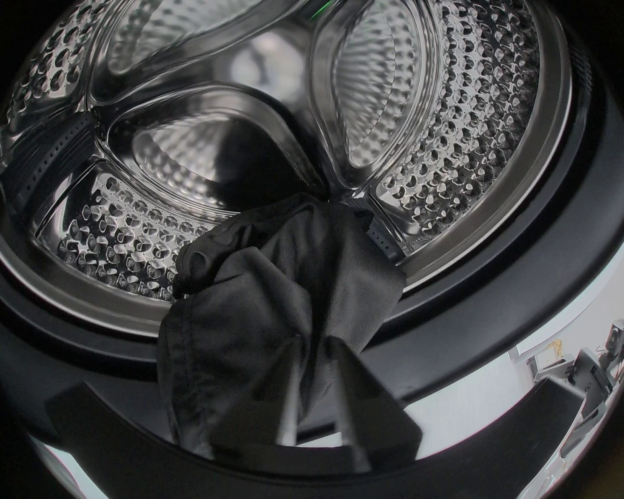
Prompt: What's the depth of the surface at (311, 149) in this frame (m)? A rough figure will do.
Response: 0.22m.

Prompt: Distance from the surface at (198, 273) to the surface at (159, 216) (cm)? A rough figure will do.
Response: 14cm.

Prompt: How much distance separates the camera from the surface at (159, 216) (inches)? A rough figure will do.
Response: 8in.

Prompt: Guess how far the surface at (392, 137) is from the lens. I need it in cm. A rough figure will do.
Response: 26cm.

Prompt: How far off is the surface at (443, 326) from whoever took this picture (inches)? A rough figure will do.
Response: 4in.

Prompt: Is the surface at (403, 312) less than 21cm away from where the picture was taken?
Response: Yep.

